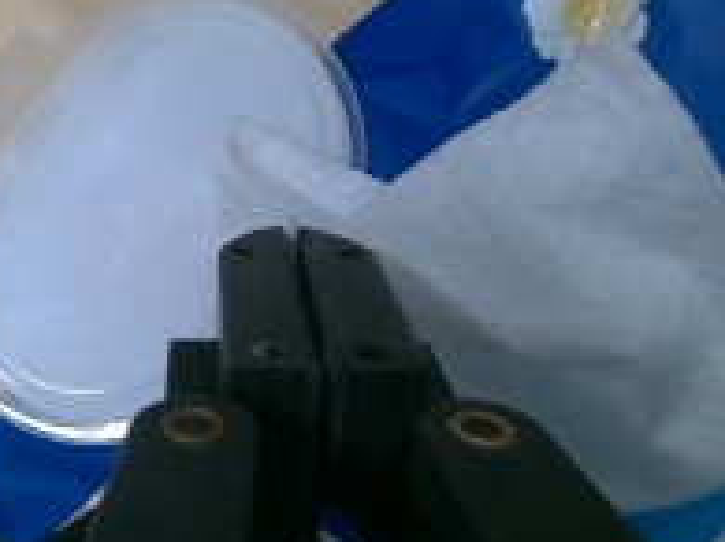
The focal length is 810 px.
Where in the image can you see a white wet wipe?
(611, 291)

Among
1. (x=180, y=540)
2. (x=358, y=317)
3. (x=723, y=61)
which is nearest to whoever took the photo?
(x=180, y=540)

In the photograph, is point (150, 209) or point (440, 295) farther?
point (150, 209)

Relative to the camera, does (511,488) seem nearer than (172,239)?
Yes

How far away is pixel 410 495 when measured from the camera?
7.3cm

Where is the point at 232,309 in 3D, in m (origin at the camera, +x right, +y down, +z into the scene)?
(-0.014, 0.004, 0.086)

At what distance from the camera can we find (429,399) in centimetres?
7.9

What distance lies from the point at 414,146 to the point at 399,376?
0.231 feet

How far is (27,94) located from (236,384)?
0.086 meters

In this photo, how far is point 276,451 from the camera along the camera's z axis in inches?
3.09

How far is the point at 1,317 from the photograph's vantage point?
0.439 ft

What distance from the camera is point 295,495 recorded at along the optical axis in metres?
0.079

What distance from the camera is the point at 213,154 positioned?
140 millimetres

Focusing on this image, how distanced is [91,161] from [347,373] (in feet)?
0.266

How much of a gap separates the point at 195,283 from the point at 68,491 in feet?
0.136

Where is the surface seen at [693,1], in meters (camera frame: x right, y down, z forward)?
(0.048, -0.040, 0.128)

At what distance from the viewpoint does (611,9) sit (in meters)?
0.131

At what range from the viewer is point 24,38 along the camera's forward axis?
189mm
